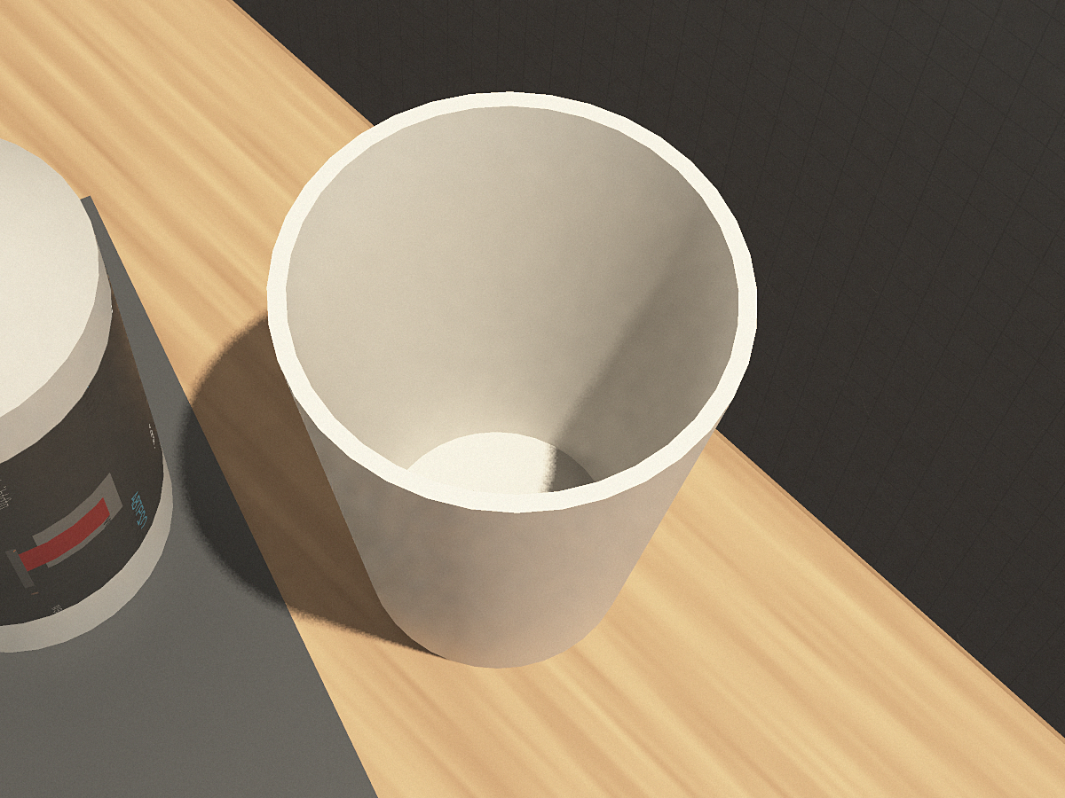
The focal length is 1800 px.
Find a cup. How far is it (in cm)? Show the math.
Location: (508, 357)
Endpoints: (428, 104), (628, 577)
Size in pixels = sqrt((628 - 428)^2 + (577 - 104)^2) = 514 px
Physical size ≈ 9.6 cm
Distance = focal length * physical size / size in pixels = 1800 * 9.6 / 514 = 33.6 cm
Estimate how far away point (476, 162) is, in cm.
31.6
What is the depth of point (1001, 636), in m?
0.713
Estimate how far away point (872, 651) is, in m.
0.372
